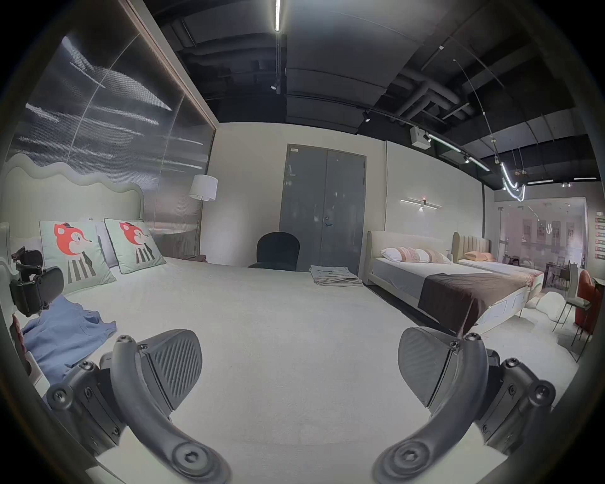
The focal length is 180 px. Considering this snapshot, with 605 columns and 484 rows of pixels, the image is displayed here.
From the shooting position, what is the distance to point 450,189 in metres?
3.108

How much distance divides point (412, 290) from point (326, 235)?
1.634 m

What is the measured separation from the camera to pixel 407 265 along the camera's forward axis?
2106 mm

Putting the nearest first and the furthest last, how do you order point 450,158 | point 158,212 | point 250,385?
1. point 250,385
2. point 158,212
3. point 450,158

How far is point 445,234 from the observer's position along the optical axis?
10.320 feet

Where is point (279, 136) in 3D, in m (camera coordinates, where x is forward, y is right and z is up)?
(2.744, -0.403, 1.840)

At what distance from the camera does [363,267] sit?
305.4 centimetres

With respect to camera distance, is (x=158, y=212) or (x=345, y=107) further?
(x=345, y=107)

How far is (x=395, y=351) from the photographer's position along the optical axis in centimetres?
40.5

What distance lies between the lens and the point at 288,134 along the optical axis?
2754 mm

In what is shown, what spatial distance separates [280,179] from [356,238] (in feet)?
5.347

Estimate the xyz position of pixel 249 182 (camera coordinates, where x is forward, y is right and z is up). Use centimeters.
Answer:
(274.8, -87.0, 98.5)

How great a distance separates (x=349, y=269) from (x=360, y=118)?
2.581 metres

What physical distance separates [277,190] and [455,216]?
400.0 cm

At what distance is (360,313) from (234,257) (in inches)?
97.86

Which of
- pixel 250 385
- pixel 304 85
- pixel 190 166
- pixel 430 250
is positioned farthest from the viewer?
pixel 430 250

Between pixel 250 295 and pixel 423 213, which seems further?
pixel 423 213

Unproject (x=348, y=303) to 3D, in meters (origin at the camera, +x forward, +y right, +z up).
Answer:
(0.782, 0.215, -0.279)

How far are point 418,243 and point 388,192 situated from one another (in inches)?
42.97

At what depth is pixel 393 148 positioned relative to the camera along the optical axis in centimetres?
292.6

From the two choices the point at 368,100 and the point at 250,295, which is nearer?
the point at 250,295

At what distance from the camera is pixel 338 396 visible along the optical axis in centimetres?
26.1

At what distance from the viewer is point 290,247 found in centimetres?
199.4
